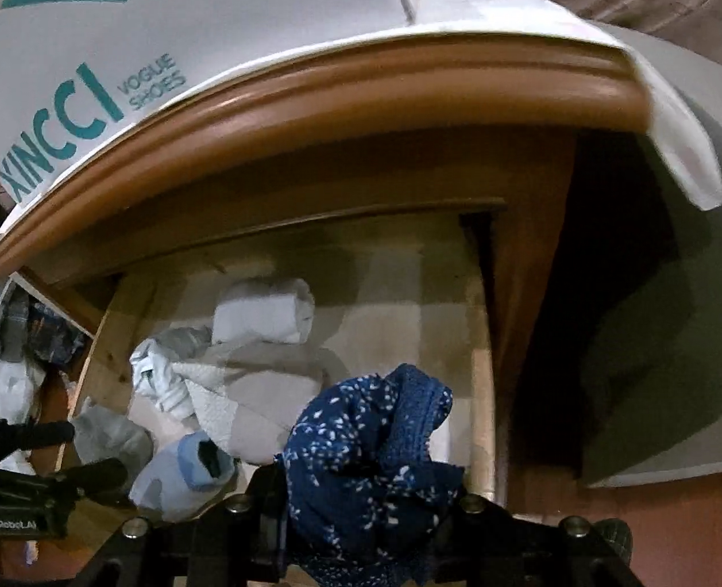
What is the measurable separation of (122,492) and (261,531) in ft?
0.88

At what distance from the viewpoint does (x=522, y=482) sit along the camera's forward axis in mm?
371

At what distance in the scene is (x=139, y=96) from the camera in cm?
10.9

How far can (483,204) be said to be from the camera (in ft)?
0.50

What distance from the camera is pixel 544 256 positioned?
0.17 meters

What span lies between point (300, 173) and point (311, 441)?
11.4 cm

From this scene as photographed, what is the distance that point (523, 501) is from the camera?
0.36 m

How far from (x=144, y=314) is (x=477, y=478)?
0.38 metres

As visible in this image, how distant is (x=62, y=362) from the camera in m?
0.76

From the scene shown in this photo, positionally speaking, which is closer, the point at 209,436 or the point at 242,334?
the point at 209,436

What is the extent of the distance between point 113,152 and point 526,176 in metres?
0.17

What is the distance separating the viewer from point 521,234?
0.16 metres

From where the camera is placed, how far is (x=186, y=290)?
0.38m

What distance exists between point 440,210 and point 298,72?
0.305 ft

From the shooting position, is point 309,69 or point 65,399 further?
point 65,399

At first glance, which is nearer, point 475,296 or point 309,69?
point 309,69

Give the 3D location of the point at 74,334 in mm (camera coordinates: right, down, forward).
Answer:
(-839, 86, 781)

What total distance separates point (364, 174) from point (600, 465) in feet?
1.06

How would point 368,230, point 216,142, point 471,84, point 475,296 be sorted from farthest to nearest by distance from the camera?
point 368,230
point 475,296
point 216,142
point 471,84

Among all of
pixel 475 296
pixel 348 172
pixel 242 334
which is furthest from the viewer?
pixel 242 334

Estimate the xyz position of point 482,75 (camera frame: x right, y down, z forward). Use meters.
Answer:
(0.033, -0.062, 0.081)

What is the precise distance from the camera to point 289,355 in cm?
25.5

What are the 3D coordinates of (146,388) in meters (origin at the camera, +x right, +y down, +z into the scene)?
(-0.175, 0.072, 0.242)
